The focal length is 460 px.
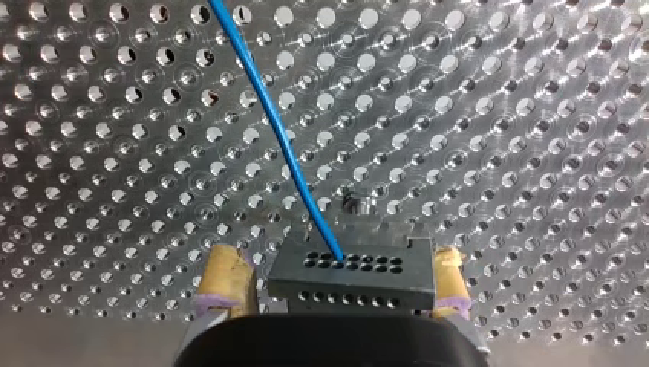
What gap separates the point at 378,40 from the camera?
0.750ft

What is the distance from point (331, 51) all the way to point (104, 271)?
20.7cm

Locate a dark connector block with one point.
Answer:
(349, 271)

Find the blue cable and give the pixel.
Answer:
(283, 146)

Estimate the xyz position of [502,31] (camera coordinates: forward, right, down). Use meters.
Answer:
(0.224, 0.085, -0.080)

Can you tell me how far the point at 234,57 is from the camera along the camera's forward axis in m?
0.236

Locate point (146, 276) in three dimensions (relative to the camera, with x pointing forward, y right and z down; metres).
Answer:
(0.306, -0.119, 0.053)

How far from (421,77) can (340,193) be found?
0.079 m

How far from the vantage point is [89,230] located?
0.292 metres

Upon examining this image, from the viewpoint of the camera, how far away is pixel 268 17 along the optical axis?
0.224 meters

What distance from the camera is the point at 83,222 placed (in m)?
0.290

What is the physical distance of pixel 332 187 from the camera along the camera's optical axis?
0.881 feet

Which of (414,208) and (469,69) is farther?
(414,208)

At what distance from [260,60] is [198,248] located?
12.8 cm

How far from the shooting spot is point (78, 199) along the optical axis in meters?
0.282

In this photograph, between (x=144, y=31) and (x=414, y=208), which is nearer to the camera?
(x=144, y=31)

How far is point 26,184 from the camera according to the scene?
279 millimetres

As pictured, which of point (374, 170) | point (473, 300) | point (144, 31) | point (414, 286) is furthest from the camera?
point (473, 300)

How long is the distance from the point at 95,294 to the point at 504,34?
29.8 centimetres
